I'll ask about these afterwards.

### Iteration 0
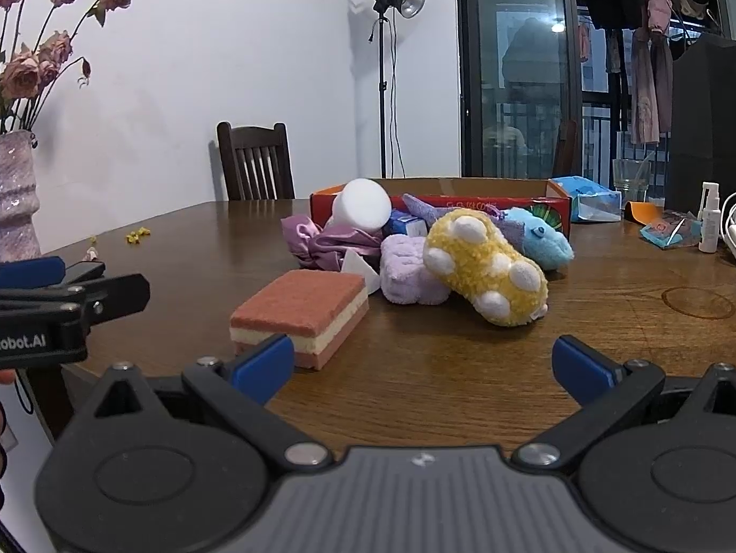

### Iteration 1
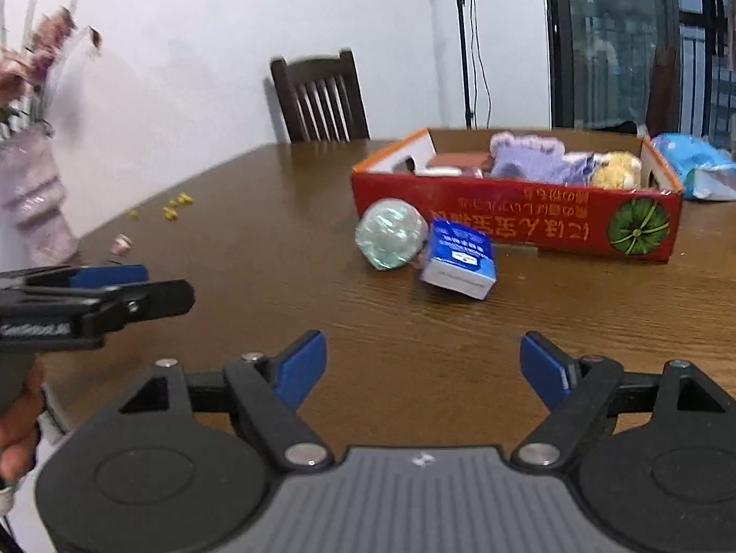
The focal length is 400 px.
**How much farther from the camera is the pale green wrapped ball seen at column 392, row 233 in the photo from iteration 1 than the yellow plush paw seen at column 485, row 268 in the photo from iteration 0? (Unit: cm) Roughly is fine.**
6cm.

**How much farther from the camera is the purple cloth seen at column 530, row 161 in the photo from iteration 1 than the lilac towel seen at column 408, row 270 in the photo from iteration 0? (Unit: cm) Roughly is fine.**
12cm.

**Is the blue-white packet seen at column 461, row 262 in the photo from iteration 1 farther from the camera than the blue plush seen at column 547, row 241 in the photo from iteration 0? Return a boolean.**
False

